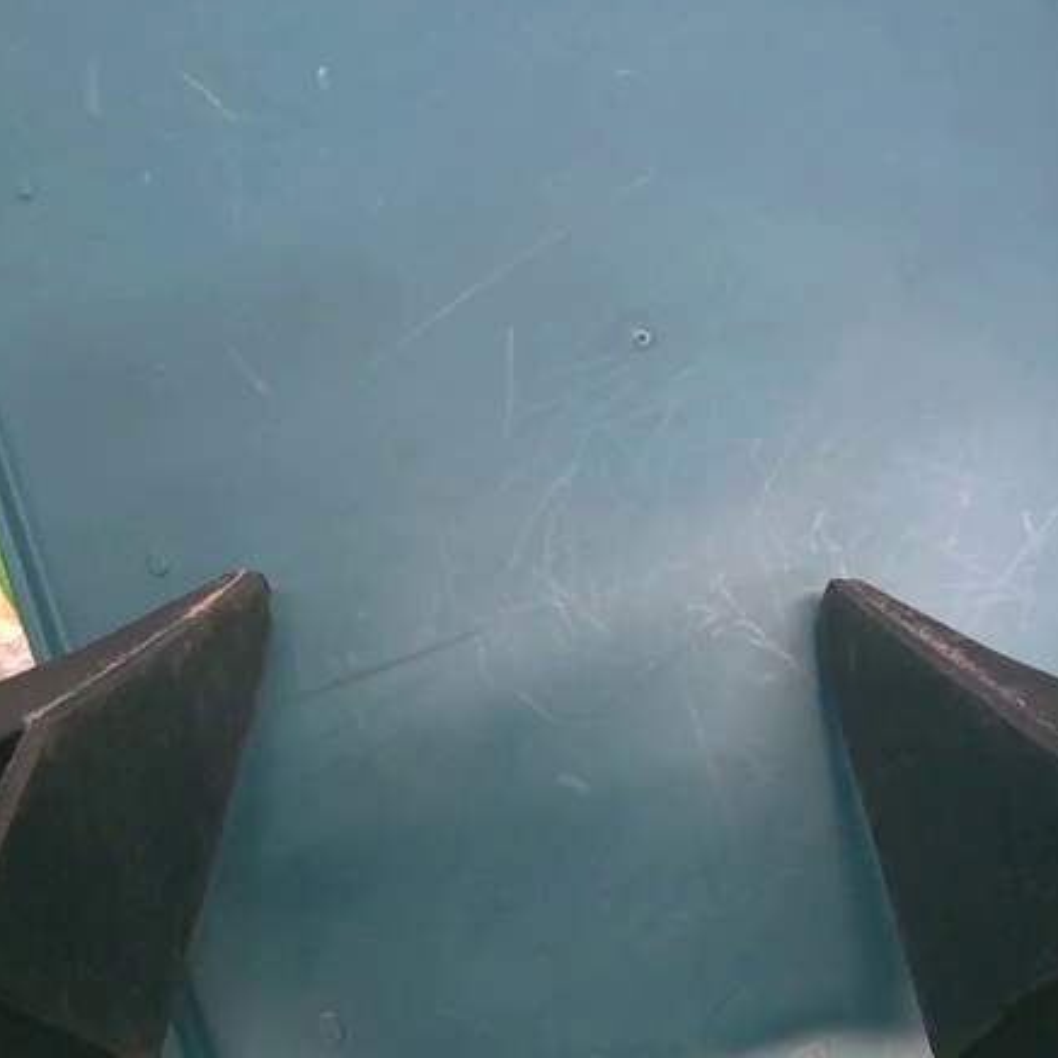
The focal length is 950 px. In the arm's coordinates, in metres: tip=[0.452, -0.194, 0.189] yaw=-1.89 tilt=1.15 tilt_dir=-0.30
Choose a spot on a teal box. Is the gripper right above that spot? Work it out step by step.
Teal box: at (596, 260)
Going straight down, the gripper lands at: (545, 607)
Gap right in the image ≈ 0.009 m
Gap up in the image ≈ 0.062 m
Image right, in the arm's axes = (cos(yaw), sin(yaw)) = (cos(-1.89), sin(-1.89)) = (-0.314, -0.949)
Image up, in the arm's axes = (-sin(yaw), cos(yaw)) = (0.949, -0.314)
Move = gap right × image right + gap up × image up = 0.009 × (-0.314, -0.949) + 0.062 × (0.949, -0.314) = (0.056, -0.028) m
Goal = tip + move = (0.452, -0.194) + (0.056, -0.028) = (0.508, -0.222) m
Distance to move = √(0.056² + (-0.028)²) = 0.063 m
Lined up (within 0.02 m)? 0.063 ≥ 0.02, so no
